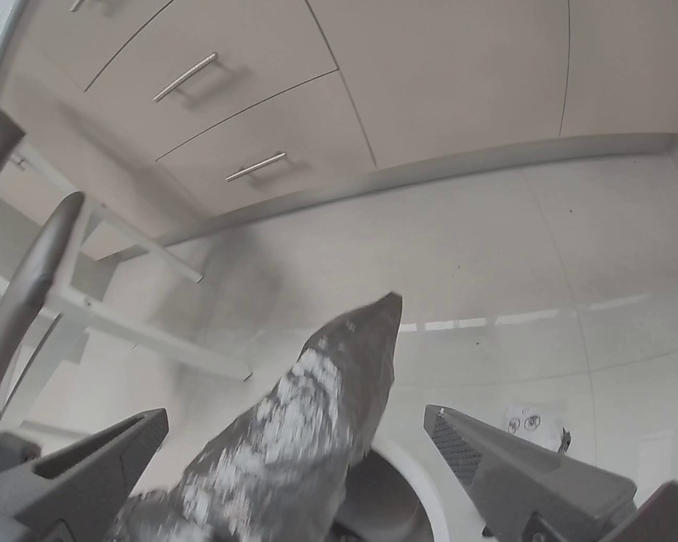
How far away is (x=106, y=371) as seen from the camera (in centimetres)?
72.0

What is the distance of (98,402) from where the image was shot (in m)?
0.663

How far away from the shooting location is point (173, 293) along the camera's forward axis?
2.556ft

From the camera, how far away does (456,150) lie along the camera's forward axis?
0.499 m

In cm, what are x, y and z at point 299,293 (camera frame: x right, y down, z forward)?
(-9.0, 5.2, 61.3)

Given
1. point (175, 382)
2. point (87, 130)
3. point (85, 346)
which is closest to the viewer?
point (87, 130)

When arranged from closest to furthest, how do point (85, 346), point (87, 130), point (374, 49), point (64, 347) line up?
point (64, 347)
point (374, 49)
point (87, 130)
point (85, 346)

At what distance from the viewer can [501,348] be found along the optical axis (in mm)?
419

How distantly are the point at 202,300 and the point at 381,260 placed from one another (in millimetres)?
511

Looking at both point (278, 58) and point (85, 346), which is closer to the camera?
point (278, 58)

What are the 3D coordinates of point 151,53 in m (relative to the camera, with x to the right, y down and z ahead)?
(-0.298, -0.375, 0.313)

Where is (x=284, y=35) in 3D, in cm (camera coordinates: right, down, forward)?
(-6.7, -35.3, 32.5)

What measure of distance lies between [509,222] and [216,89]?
614 mm

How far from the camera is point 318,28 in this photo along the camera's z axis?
0.318m

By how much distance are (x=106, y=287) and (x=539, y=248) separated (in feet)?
5.233

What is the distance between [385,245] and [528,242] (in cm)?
29.4

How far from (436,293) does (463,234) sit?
14.3 cm

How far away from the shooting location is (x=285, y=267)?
66.8cm

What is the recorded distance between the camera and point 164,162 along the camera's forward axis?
530mm

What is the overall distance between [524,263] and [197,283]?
0.835m

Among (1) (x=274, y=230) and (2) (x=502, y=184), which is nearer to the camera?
(2) (x=502, y=184)

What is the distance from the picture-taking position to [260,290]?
2.163 ft

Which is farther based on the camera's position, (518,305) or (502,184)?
(502,184)
